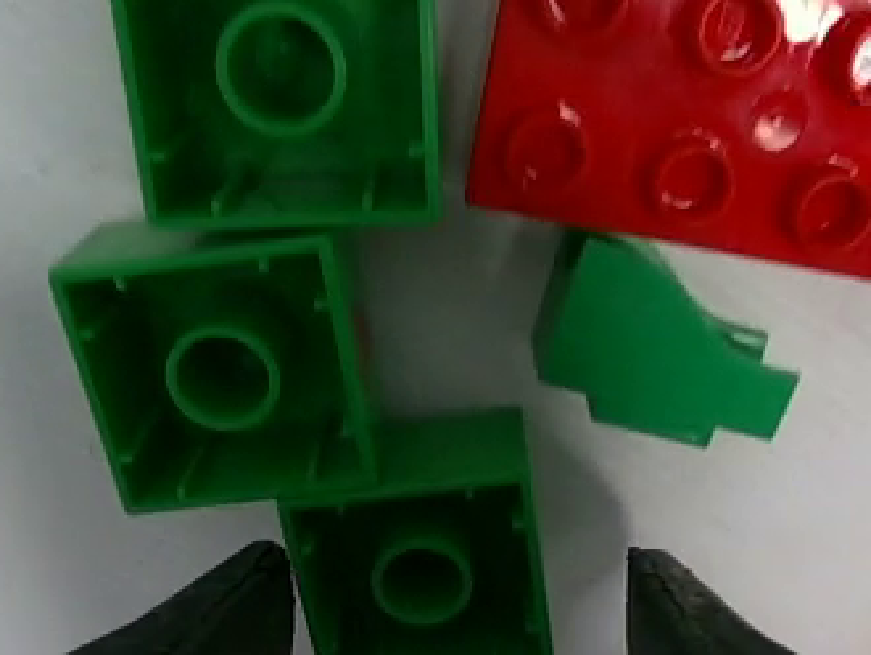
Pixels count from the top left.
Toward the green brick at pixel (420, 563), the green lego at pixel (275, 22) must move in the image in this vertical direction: down.
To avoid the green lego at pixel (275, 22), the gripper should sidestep right.
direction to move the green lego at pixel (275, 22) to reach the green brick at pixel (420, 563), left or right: right
